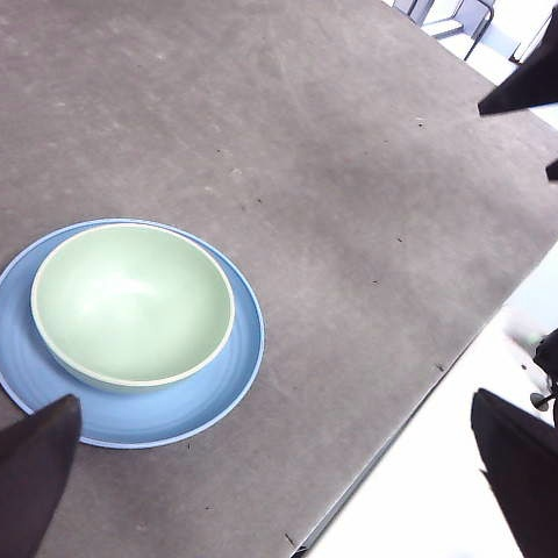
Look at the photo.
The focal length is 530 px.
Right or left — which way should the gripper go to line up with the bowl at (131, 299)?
Left

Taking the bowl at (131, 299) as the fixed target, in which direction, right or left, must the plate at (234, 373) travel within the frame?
Left

